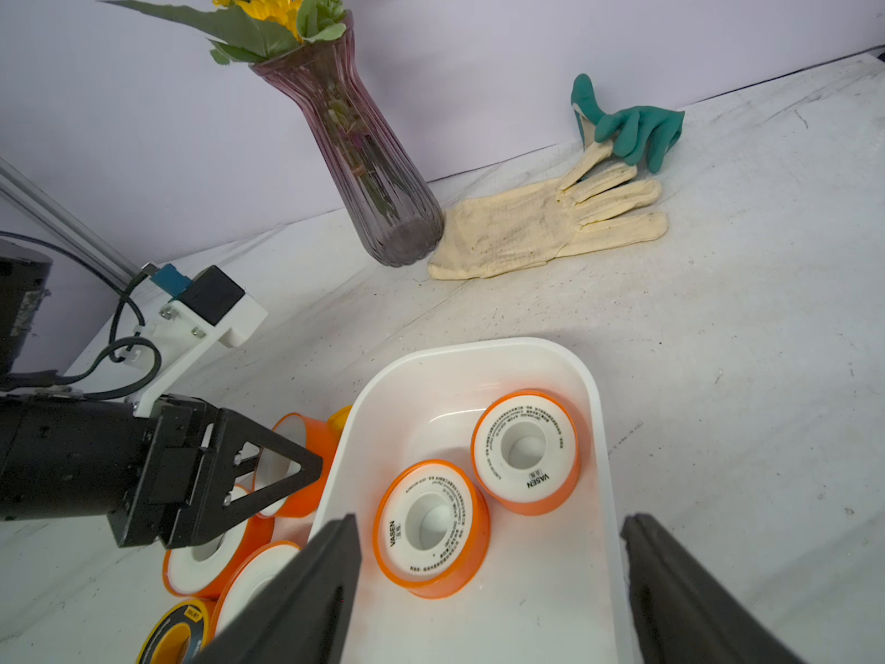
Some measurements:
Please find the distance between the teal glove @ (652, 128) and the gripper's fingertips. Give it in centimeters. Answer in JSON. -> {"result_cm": 42}
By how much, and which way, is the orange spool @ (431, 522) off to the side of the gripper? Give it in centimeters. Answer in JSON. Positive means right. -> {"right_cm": -4}
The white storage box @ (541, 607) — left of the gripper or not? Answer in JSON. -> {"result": false}
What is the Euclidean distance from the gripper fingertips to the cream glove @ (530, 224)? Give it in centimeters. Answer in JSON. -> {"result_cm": 35}
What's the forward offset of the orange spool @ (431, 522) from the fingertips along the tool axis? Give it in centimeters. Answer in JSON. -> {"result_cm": 10}
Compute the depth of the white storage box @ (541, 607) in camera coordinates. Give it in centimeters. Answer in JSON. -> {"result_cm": 21}
